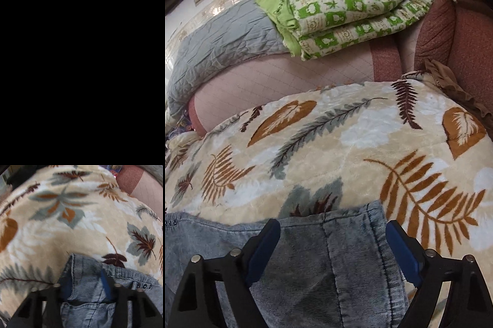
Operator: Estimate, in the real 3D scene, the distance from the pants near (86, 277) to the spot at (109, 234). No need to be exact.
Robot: approx. 10 centimeters
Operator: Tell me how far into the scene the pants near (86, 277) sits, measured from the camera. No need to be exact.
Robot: approx. 11 centimeters
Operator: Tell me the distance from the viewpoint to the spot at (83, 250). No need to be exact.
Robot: approx. 13 centimeters
